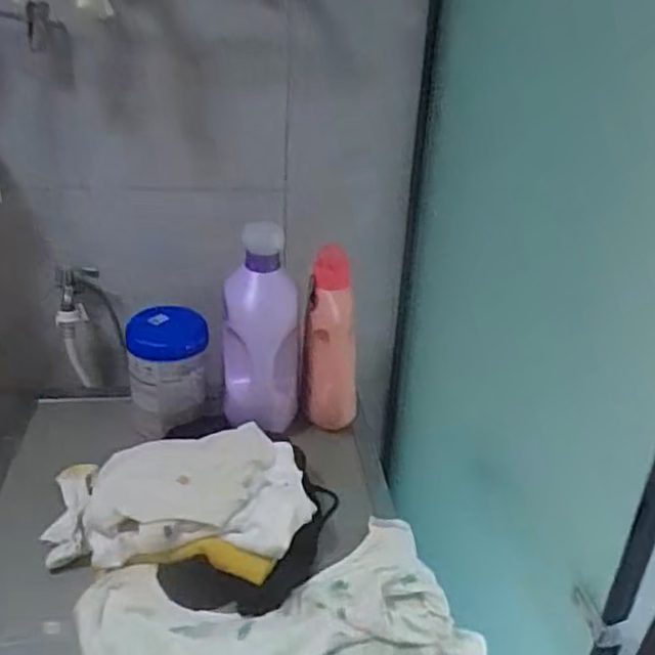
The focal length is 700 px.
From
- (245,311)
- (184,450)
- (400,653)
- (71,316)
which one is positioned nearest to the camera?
(400,653)

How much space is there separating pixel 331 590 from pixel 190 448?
290 millimetres

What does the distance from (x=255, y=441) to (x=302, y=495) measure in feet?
0.39

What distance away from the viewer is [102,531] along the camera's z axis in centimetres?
87.1

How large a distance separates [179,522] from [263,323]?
1.155ft

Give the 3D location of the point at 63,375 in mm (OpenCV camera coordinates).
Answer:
(-459, 83, 1219)

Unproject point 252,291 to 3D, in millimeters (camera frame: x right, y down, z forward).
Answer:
(-117, -56, 1086)

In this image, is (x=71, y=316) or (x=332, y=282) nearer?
(x=332, y=282)

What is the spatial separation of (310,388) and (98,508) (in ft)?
1.27

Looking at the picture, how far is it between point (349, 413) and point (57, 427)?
502 mm

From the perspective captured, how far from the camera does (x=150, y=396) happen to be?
1.13 meters

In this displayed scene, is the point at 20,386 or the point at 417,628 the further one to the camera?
the point at 20,386

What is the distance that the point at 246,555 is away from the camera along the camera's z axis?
853mm

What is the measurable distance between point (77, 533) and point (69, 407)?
1.216 ft

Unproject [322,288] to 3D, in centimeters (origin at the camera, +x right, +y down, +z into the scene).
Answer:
(-0.7, -6.2, 110.7)

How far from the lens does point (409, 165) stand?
4.081 ft

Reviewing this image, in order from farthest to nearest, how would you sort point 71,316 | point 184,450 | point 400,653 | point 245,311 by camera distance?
1. point 71,316
2. point 245,311
3. point 184,450
4. point 400,653

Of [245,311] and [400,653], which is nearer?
[400,653]

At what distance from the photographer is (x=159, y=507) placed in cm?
86.7

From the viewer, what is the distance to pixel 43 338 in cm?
120.9

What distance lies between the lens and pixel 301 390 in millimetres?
1147

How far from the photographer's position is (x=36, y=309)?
1191mm

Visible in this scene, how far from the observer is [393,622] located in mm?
815
